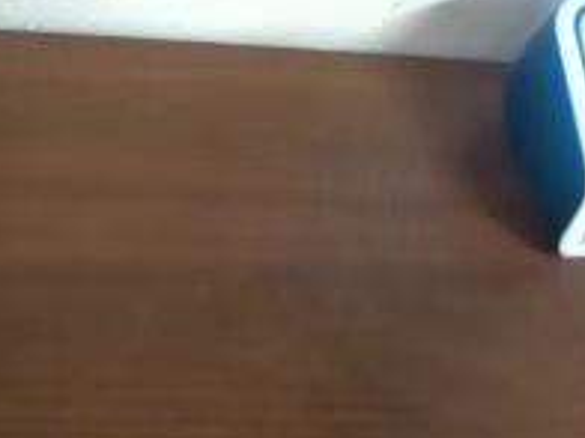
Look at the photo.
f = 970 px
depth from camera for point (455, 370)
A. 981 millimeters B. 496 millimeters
B. 496 millimeters
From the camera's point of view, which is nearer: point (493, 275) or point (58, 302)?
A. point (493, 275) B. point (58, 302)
B. point (58, 302)
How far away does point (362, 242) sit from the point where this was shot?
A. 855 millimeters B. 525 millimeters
B. 525 millimeters
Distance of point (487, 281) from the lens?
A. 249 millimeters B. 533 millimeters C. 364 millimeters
B. 533 millimeters
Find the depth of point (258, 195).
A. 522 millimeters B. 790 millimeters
A. 522 millimeters
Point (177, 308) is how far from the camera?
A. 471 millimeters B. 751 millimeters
A. 471 millimeters
